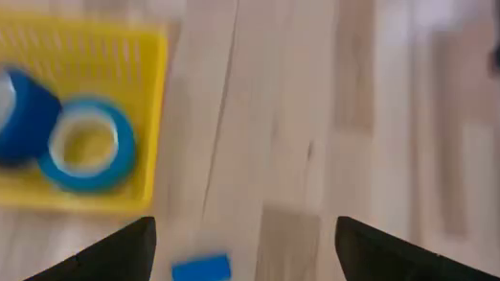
> Would a 40 millimetres advance of the TCP along its approach vector fall short of the small blue block near column 201, row 271? (yes/no)
yes
> how much to move the arm left or right and up or down so it lines up with the small blue block near column 201, row 271
left: 22 millimetres / down: 68 millimetres
